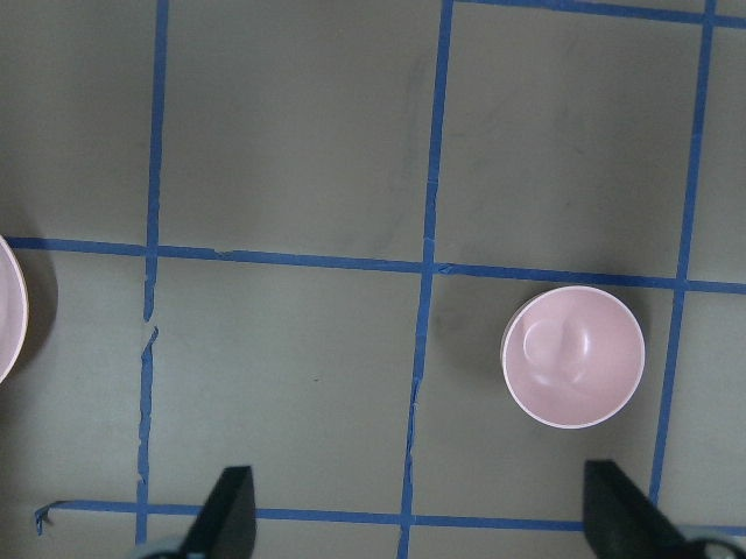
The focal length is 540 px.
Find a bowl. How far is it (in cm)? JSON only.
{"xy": [574, 344], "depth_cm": 49.4}
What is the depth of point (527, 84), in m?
0.47
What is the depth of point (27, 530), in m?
0.49
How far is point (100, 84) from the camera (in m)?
0.46
